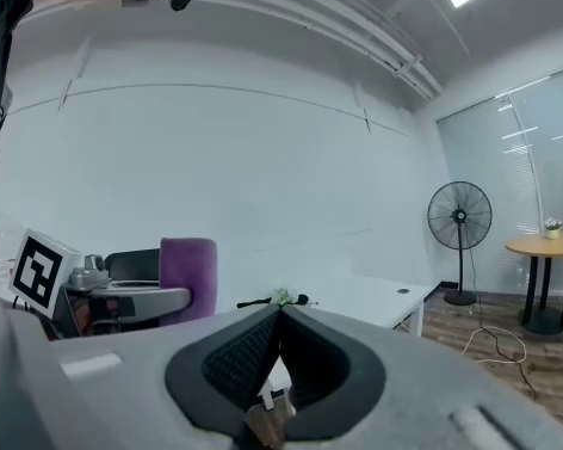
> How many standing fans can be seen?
One
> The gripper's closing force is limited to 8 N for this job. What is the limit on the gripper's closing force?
The closing force is limited to 8 N.
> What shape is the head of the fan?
Round
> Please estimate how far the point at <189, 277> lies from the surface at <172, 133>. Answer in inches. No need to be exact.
about 41 in
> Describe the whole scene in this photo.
A dark gripper is in the foreground of an indoor room, over a pale grey surface, with a large white wall behind it. On the left are a black and white marker and something purple, and a white table stands near the middle. On the right, a black standing fan and a small wooden-topped table are on a wood-look floor by a window or glass panel.
